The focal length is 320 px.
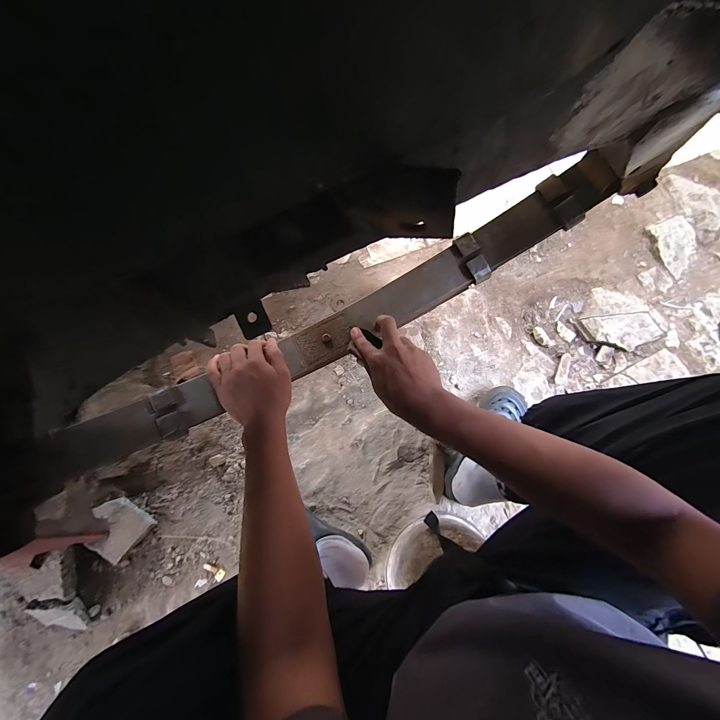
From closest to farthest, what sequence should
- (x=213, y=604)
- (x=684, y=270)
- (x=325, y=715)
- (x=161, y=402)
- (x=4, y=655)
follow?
(x=325, y=715), (x=213, y=604), (x=161, y=402), (x=4, y=655), (x=684, y=270)

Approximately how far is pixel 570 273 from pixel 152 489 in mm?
1119

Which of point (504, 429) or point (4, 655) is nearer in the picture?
point (504, 429)

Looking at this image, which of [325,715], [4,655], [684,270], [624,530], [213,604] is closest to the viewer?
[325,715]

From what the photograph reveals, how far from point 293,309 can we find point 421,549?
0.573m

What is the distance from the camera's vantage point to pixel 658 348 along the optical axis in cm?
79.4

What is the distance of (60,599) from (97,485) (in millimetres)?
205

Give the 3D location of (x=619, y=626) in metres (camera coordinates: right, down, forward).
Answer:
(0.277, 0.284, 0.343)

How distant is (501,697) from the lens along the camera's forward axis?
26.5 centimetres

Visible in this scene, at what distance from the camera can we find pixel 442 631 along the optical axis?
34.9 cm

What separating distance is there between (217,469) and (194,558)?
0.189 metres

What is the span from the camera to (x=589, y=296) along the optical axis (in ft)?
2.681

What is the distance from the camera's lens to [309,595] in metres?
0.318

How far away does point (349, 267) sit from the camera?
80.5cm

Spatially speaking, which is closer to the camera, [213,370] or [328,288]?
[213,370]

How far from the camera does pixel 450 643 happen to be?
331 mm

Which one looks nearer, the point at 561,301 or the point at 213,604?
the point at 213,604

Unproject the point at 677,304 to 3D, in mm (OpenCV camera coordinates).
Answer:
(810, -140, 817)

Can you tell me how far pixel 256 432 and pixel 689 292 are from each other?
1093mm

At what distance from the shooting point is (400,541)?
683mm

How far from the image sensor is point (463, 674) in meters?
0.294

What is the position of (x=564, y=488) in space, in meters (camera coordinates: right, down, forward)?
(0.201, 0.127, 0.315)

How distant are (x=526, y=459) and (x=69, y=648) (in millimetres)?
937
